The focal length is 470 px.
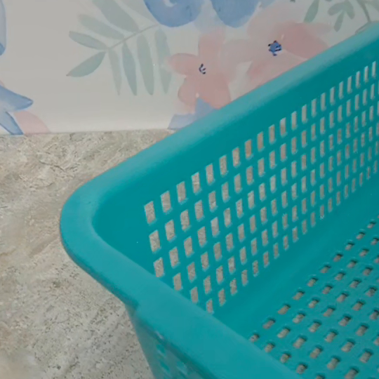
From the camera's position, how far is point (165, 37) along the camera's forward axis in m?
0.474

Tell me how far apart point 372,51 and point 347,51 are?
0.031 meters

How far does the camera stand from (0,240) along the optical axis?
12.83 inches

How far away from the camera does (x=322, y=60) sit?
30.9 centimetres

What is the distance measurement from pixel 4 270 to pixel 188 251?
138 millimetres

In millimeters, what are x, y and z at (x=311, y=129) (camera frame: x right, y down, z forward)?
(66, -31, 306)

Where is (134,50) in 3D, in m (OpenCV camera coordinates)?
(-0.058, -0.127, 0.475)

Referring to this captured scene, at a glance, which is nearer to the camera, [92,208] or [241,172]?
[92,208]

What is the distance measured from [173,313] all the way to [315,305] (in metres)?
0.178

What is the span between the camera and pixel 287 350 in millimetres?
264

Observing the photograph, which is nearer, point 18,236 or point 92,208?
point 92,208

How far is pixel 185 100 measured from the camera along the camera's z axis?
0.506 m

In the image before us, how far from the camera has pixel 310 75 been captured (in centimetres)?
29.6

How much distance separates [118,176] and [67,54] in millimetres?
310

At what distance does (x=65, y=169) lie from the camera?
0.410m

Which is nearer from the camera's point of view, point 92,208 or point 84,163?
point 92,208

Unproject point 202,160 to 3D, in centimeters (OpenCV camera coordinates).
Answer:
(0.4, -1.2, 23.3)

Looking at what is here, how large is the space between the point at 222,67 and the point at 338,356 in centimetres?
30.4

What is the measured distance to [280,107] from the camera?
0.909ft

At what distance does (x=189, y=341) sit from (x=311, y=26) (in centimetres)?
41.3

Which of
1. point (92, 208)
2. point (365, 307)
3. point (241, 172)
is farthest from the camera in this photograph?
point (365, 307)

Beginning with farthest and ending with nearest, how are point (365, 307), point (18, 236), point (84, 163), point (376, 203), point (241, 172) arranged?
point (84, 163) > point (376, 203) > point (18, 236) > point (365, 307) > point (241, 172)

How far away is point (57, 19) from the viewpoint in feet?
1.478
